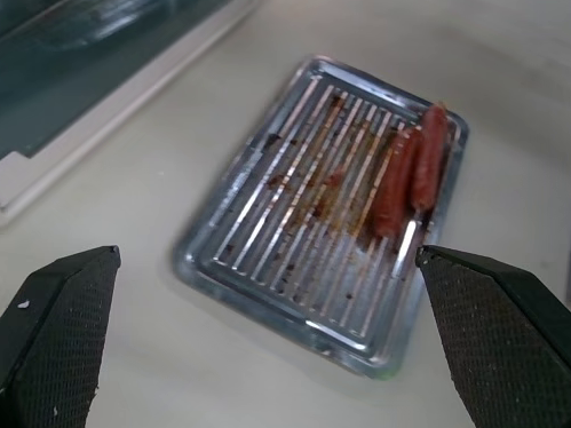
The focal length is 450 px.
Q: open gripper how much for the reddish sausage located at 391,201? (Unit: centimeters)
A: 1.9 centimeters
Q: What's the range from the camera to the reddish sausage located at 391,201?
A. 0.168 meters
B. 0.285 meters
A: B.
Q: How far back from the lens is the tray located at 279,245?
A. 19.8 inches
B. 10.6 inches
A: B.
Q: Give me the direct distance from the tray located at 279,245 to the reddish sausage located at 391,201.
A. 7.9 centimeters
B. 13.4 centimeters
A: A.
